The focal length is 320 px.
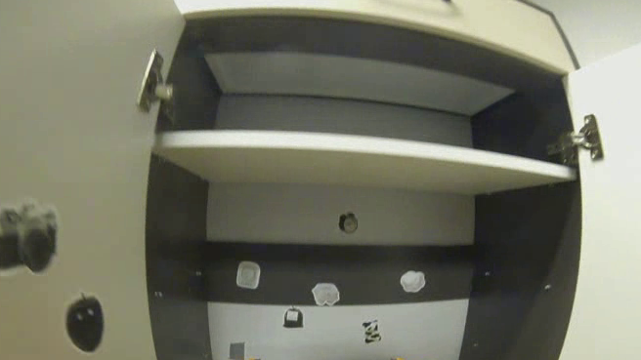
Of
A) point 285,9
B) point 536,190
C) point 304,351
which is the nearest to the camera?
point 285,9

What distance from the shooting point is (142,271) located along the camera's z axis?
0.21m

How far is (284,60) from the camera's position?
37.2 cm

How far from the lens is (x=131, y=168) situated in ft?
0.68

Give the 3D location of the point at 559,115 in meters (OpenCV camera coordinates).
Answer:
(0.301, -0.109, 0.307)

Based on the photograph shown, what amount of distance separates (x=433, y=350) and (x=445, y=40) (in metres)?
0.54

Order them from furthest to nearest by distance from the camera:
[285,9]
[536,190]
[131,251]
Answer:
[536,190] → [285,9] → [131,251]

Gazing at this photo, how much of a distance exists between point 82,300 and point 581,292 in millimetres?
449

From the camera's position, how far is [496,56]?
0.29 meters

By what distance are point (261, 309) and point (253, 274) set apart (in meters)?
0.07

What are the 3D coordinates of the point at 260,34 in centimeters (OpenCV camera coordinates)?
(-6.5, -18.1, 30.1)

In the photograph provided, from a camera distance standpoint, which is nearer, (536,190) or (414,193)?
(536,190)

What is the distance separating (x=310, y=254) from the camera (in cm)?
46.9

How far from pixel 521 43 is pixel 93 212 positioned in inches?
17.49

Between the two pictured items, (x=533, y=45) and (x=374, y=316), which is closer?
(x=533, y=45)

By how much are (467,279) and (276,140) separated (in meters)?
0.43

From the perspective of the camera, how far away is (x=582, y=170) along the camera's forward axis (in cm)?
26.6

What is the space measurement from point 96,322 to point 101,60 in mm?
183

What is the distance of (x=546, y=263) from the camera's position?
1.019ft

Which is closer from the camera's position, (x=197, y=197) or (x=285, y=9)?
(x=285, y=9)

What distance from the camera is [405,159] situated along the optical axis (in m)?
0.28

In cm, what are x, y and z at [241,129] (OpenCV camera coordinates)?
(-12.8, -9.7, 49.5)

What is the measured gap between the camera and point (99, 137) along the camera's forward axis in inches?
6.24
